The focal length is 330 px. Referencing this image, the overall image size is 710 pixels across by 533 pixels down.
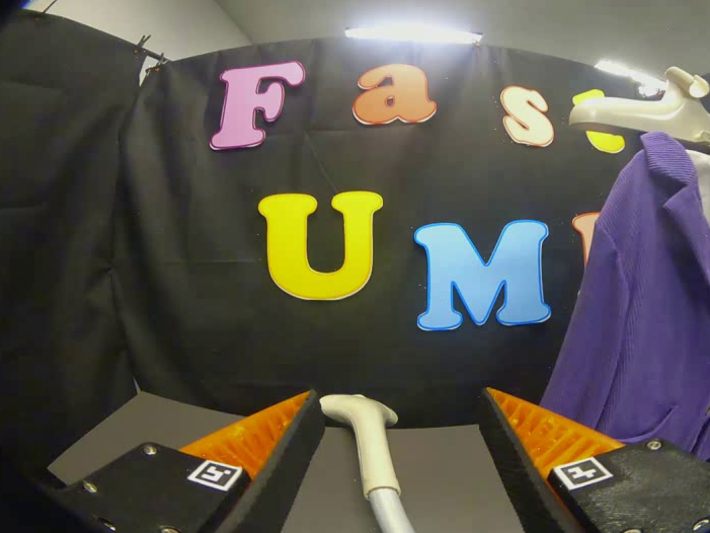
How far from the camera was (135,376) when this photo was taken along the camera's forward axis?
78.6 centimetres

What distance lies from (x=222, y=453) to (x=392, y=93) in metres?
0.974

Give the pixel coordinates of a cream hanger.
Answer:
[669,115]

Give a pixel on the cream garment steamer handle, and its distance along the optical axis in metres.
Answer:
[373,444], 0.307 metres

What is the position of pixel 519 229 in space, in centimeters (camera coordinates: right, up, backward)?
(43.4, 11.2, -80.1)

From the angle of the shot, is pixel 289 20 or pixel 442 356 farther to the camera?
pixel 289 20

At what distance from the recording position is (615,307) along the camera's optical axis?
0.828 ft

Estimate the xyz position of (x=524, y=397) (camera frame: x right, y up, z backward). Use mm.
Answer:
(481, -453, -814)

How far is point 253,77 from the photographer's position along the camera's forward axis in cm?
78.6

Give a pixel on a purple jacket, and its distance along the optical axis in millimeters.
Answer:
(669,301), 224 millimeters

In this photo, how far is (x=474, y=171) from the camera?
81.5 centimetres

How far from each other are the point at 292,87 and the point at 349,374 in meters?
0.922

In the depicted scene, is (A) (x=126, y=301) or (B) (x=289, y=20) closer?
(A) (x=126, y=301)

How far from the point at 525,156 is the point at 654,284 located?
71.5 centimetres

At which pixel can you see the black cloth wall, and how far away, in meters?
(170, 282), 0.803 meters

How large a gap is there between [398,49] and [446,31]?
1934 mm

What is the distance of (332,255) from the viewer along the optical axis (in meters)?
0.846

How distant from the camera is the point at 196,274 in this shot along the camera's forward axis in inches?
32.03

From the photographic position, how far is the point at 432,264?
32.77 inches

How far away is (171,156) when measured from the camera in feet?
2.576
